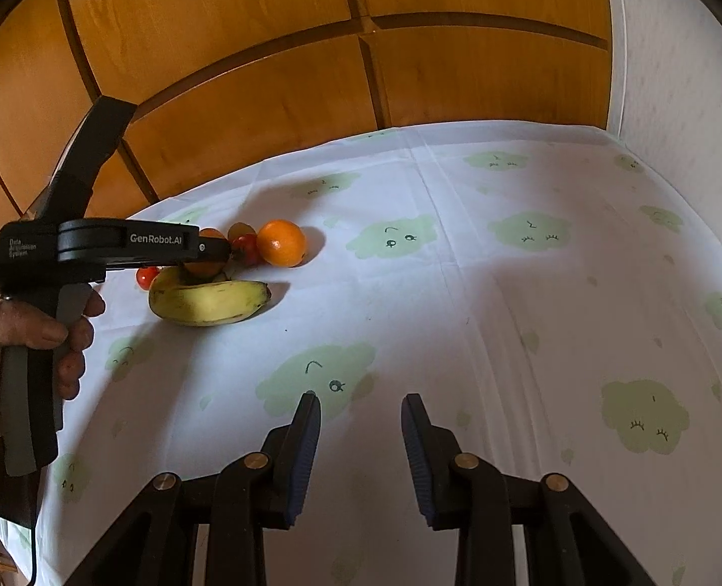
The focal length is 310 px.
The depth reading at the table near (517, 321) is 160 millimeters.
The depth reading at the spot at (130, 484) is 126 millimeters.
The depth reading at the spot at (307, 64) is 309 millimeters.
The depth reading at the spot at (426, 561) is 89 millimeters.
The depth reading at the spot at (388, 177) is 287 millimeters.
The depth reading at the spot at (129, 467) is 135 millimeters.
